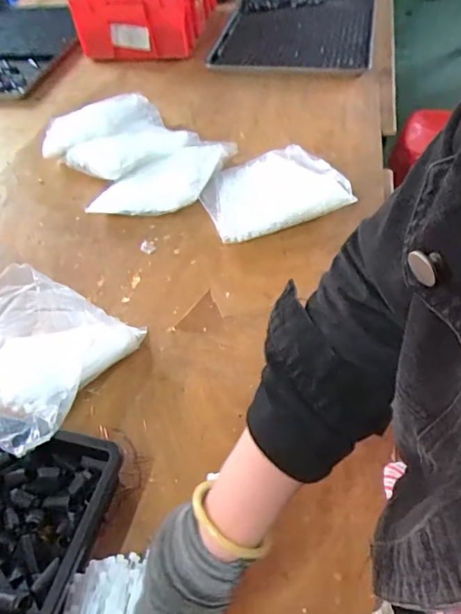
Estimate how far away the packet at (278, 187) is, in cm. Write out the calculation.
Opposite edges: (211, 219), (339, 171)
Actual size ≈ 23.4 cm
Apparent size = √((339 − 211)² + (219 − 171)²) = 137 px
Focal length ≈ 470 px
Distance from the camera = focal length × actual size ÷ apparent size = 470 × 23.4 ÷ 137 = 80.3 cm
